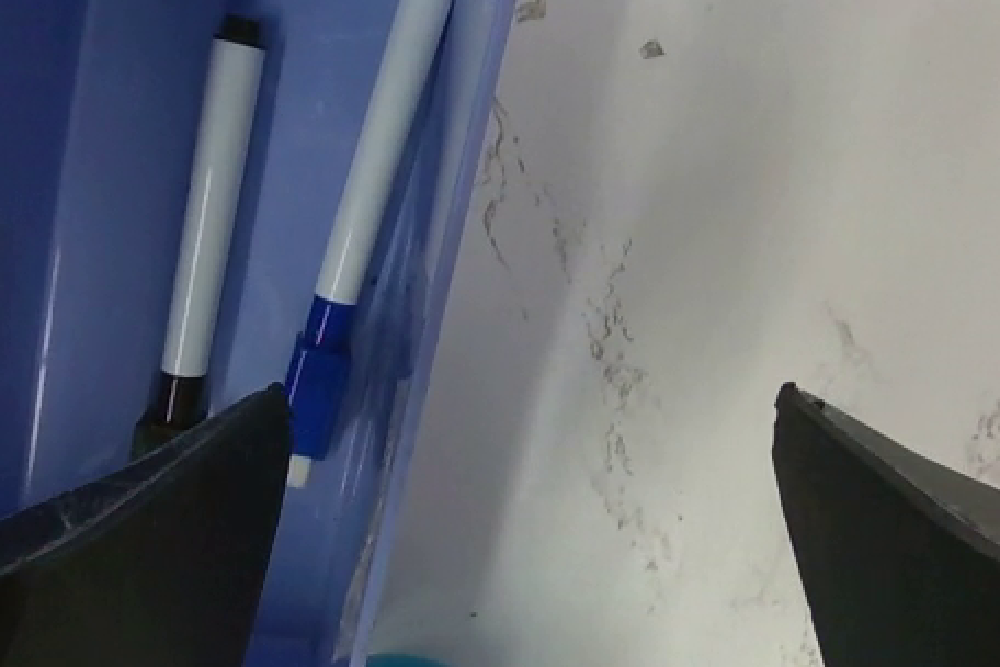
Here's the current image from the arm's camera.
the blue-ended highlighter at 316,378 L-R distance from jaws: Left: 4 cm
end effector approach offset of the blue-ended highlighter at 316,378: 2 cm
